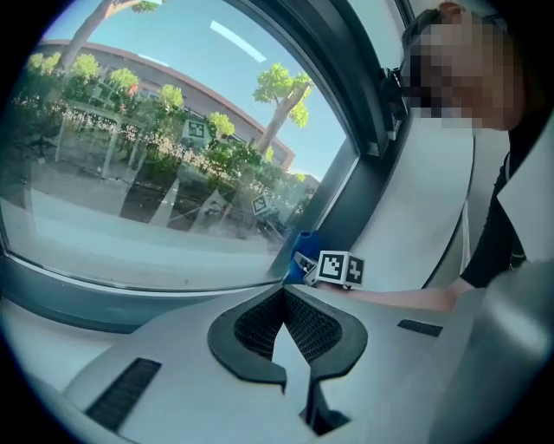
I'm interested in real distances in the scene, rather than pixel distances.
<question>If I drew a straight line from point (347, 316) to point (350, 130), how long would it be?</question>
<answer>approximately 0.429 m</answer>
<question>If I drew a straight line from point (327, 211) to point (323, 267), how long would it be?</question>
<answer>approximately 0.231 m</answer>
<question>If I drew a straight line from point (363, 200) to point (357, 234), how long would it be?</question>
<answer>approximately 0.108 m</answer>
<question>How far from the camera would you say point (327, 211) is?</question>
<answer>approximately 0.431 m</answer>
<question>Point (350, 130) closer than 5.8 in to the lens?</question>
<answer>no</answer>
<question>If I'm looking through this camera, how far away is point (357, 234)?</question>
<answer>approximately 0.373 m</answer>
